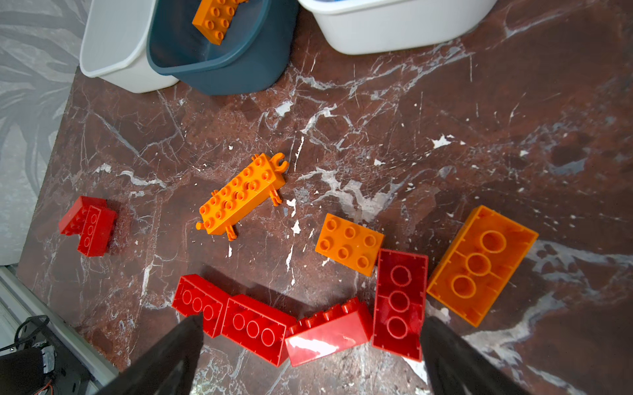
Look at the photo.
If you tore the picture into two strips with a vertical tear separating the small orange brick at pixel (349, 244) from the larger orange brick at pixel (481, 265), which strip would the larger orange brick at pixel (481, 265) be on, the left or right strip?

right

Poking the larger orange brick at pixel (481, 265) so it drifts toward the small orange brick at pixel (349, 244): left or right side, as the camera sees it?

right

